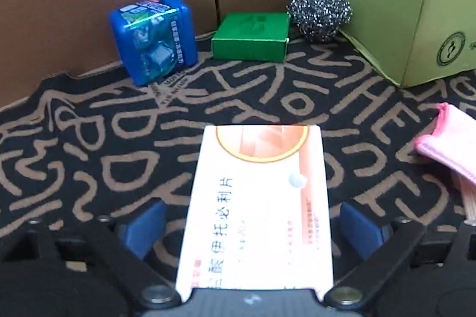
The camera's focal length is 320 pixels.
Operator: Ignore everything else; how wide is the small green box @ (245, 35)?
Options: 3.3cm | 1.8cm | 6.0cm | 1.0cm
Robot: 6.0cm
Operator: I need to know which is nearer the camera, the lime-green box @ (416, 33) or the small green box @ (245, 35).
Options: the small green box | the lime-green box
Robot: the lime-green box
